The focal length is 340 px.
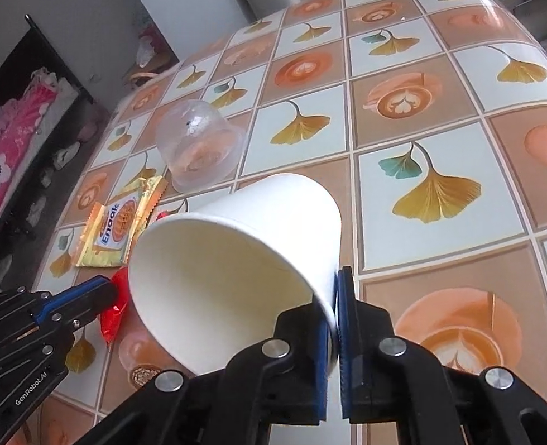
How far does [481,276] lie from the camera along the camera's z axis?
0.145 meters

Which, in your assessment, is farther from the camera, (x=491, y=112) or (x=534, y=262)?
(x=491, y=112)

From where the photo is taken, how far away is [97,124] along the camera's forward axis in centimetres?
211.0

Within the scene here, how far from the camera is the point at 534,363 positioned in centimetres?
10.9

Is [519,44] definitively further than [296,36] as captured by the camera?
No

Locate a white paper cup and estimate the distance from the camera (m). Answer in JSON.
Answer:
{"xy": [244, 270], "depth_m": 0.149}

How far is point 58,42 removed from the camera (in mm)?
1675

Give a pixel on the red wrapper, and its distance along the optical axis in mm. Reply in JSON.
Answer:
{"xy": [119, 309], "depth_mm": 213}

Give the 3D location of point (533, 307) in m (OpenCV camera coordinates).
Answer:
(0.117, 0.043, 0.122)

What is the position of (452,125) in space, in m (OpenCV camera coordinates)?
(0.121, -0.066, 0.205)

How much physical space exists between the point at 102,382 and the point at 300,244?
0.224m

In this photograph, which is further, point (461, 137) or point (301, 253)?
point (461, 137)

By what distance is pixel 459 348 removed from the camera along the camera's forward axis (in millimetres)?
134

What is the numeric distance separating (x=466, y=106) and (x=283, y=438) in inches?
9.49

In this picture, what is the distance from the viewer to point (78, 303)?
18.8 cm

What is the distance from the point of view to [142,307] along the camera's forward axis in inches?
5.08

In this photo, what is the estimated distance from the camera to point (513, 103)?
0.186 meters

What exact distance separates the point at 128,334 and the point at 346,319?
0.209 m
